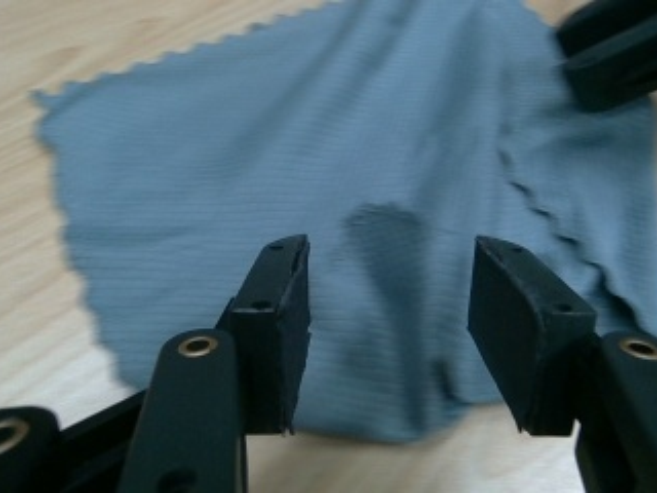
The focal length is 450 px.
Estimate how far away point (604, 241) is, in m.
0.160
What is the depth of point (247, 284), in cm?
8.0
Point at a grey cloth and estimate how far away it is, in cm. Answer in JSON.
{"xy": [372, 128], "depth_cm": 18.0}
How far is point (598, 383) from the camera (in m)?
0.066
